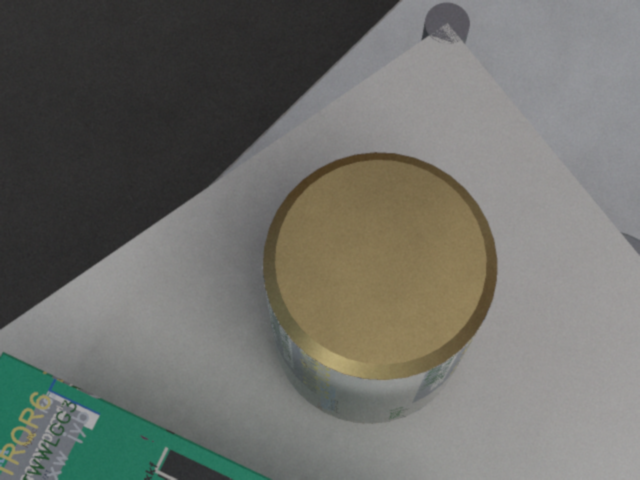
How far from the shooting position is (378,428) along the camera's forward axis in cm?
50.4

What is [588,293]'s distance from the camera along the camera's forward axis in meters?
0.518

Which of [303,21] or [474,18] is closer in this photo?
[474,18]

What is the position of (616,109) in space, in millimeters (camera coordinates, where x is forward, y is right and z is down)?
(959, 217, -96)

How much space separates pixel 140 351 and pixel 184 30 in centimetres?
131.9

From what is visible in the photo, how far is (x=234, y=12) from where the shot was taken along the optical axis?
1791 millimetres

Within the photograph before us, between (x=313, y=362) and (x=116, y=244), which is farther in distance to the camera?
(x=116, y=244)

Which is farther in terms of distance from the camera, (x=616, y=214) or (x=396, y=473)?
(x=616, y=214)

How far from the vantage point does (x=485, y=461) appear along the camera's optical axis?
0.500 metres

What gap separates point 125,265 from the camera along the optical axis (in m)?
0.521

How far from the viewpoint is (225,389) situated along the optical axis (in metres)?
0.508

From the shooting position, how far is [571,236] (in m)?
0.524

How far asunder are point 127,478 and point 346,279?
0.305ft

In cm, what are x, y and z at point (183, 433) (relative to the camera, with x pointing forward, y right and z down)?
(50.3, -5.3, 7.4)

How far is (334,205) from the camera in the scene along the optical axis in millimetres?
413

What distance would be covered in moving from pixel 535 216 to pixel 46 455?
22.1 cm

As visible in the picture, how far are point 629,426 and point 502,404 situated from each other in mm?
49

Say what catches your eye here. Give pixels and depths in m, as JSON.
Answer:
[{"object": "can", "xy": [376, 284], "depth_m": 0.406}]
